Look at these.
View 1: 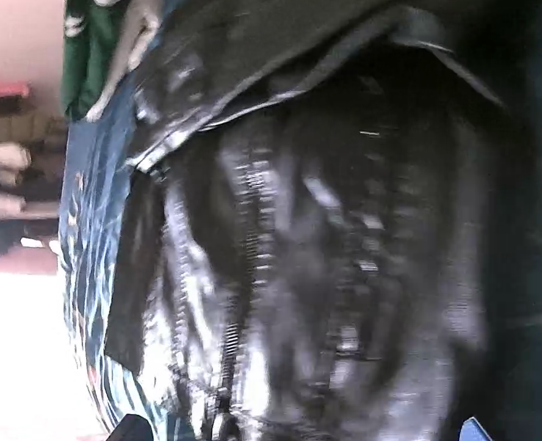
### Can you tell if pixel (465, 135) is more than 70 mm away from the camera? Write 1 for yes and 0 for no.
1

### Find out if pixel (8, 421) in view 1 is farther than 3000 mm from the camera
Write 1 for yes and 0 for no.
0

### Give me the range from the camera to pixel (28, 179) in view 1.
1578 mm

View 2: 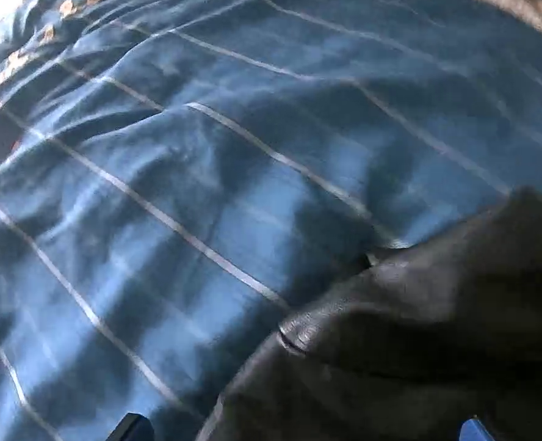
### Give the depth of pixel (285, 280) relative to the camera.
197 mm

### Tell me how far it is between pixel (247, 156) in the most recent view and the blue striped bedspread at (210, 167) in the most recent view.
24 mm

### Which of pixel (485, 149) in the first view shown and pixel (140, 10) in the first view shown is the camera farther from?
Pixel (140, 10) in the first view shown

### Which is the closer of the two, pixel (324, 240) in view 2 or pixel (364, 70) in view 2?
Pixel (324, 240) in view 2

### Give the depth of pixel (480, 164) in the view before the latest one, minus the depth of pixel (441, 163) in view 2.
-73 mm

